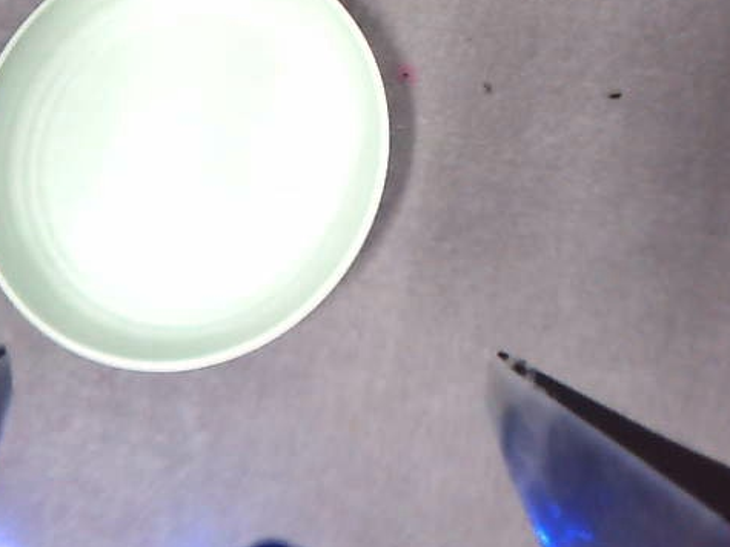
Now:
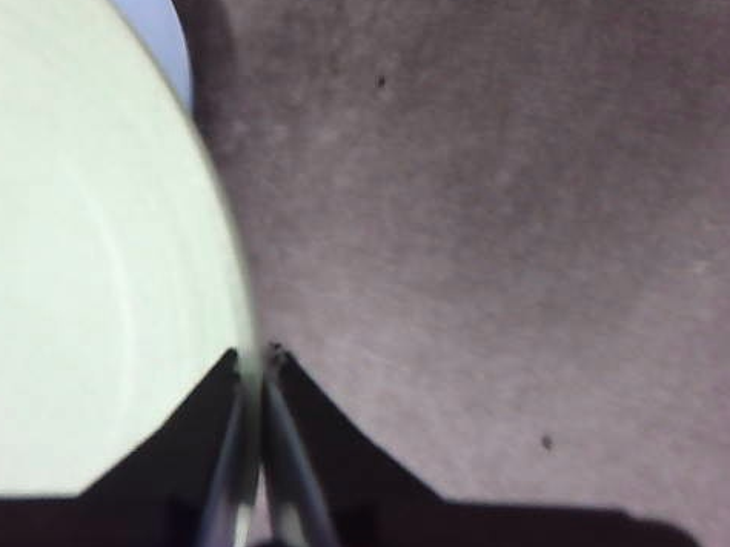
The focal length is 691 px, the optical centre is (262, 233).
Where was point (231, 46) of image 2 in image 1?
out of view
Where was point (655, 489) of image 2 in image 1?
[342, 336]
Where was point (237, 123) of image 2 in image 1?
out of view
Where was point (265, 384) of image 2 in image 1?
on the gripper
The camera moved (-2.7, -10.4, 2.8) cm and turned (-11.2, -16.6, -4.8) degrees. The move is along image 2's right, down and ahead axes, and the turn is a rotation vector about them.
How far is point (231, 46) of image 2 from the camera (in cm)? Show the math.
Match in image 1: out of view, so can't triangulate
Depth ≈ 35.3 cm
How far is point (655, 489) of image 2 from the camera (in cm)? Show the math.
Match in image 1: (342, 336)
Lens distortion: small
With the camera's turn undone = (342, 336) rotated by (11.2, 16.6, 4.8) degrees = (552, 218)
Parallax in y = 218 - 489 = -271 px
Pixels from centre = 218 - 233 = -15 px
Depth = (focal length · move down - pixels from centre · move ahead) / parallax = (691 · (-10.4) - (-15) · 2.8) / (-271) = (-7186.4 - (-42)) / (-271) = -7144.4 / (-271) = 26.4 cm
